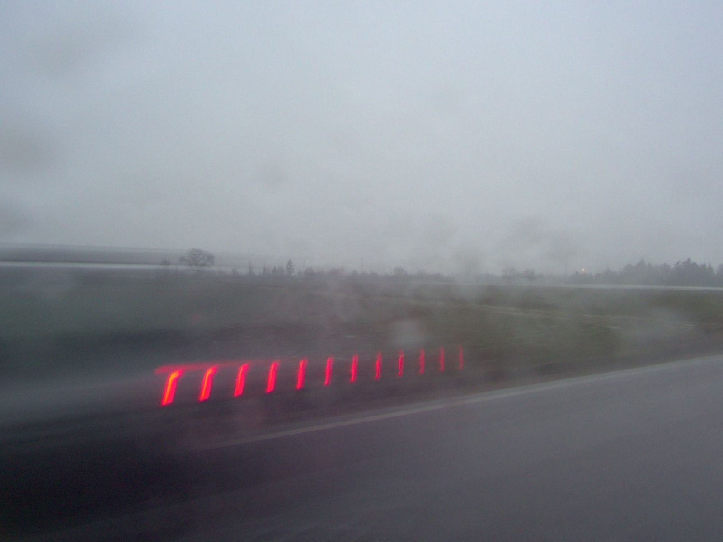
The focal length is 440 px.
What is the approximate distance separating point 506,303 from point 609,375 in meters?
36.4

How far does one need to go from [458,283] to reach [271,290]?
140 centimetres

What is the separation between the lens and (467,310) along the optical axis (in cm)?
292

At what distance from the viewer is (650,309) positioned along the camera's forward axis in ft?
113

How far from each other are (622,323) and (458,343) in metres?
28.2

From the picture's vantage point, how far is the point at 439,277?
9.35 feet

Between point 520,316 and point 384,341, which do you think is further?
point 520,316

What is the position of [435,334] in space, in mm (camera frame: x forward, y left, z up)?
(2692, -449, -369)

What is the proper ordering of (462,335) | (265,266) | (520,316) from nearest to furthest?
(265,266), (462,335), (520,316)

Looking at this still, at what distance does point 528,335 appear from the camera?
22408mm

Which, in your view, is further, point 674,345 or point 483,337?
point 674,345

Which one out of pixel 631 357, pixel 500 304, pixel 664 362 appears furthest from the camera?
pixel 500 304

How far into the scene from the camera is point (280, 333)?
2222mm

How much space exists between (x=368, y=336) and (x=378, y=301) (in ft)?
0.82

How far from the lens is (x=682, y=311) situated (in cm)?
3207

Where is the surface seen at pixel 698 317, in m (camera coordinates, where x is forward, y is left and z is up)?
(24.73, -18.83, -2.52)

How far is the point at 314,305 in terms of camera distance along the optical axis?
94.2 inches

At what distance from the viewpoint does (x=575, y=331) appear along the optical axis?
2446 centimetres

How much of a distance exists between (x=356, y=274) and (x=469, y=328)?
91 cm

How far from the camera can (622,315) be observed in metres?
31.5

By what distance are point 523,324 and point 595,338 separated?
20.2 feet

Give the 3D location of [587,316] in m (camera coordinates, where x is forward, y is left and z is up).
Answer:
(31.02, -15.77, -3.08)
